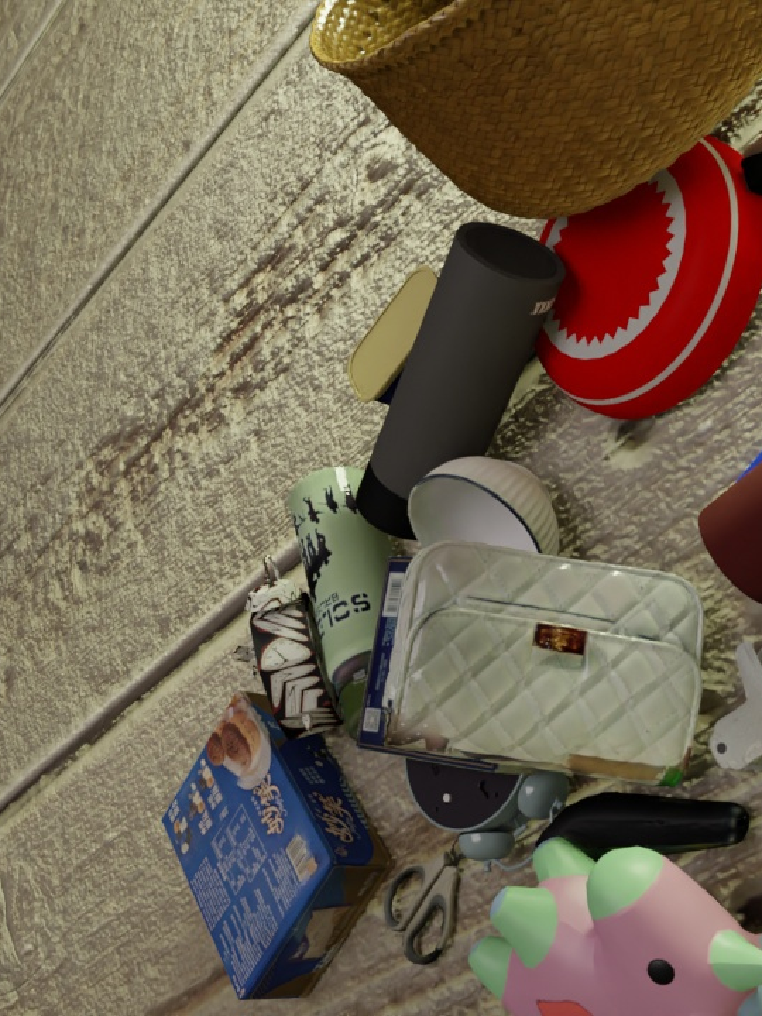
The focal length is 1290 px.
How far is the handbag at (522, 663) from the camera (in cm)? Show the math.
Edges: (387, 663), (701, 663)
True size across the line of sight: about 19.7 cm
Apparent size = 701 - 387 = 314 px
Depth = focal length * true size / apparent size = 1290 * 19.7 / 314 = 80.9 cm
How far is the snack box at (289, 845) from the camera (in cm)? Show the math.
Edges: (217, 722), (326, 969)
True size across the line of sight: about 22.5 cm
Apparent size = sqrt((326 - 217)^2 + (969 - 722)^2) = 270 px
Depth = focal length * true size / apparent size = 1290 * 22.5 / 270 = 107.5 cm
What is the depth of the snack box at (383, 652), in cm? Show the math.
Edges: (395, 555), (517, 774)
True size across the line of sight: about 17.6 cm
Apparent size = sqrt((517 - 395)^2 + (774 - 555)^2) = 251 px
Depth = focal length * true size / apparent size = 1290 * 17.6 / 251 = 90.5 cm
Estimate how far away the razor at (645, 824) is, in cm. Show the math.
Edges: (545, 830), (751, 819)
True size across the line of sight: about 13.1 cm
Apparent size = sqrt((751 - 545)^2 + (830 - 819)^2) = 206 px
Depth = focal length * true size / apparent size = 1290 * 13.1 / 206 = 82.0 cm
